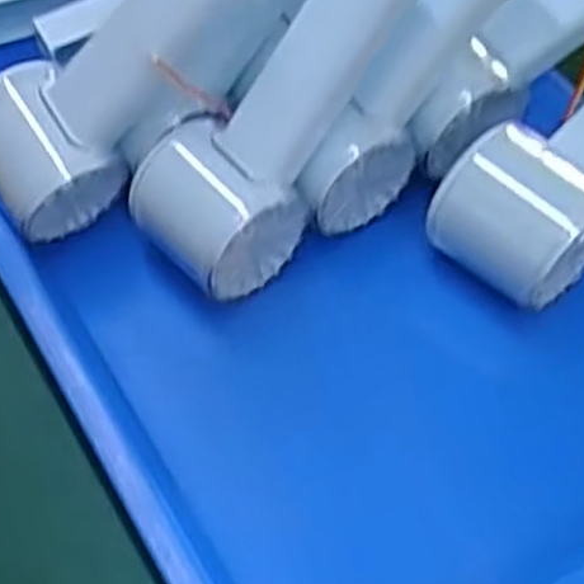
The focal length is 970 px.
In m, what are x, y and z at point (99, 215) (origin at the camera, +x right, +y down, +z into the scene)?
(-0.089, -0.035, 0.443)

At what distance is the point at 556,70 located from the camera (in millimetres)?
468

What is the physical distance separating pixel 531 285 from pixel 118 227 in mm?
182

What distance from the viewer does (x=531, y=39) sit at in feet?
1.475

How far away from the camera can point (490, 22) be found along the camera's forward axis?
44.8 cm

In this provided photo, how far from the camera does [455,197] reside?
0.413 meters

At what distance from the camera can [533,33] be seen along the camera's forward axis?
450 mm

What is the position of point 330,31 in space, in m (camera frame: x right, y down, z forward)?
(0.013, -0.099, 0.391)

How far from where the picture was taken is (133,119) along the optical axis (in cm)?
41.3

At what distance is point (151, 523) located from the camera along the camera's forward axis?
340 mm

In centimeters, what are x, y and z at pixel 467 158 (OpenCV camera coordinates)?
(6.8, -5.2, 40.6)

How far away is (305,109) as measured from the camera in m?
0.402

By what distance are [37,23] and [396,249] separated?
0.223 m

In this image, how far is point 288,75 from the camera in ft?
1.308
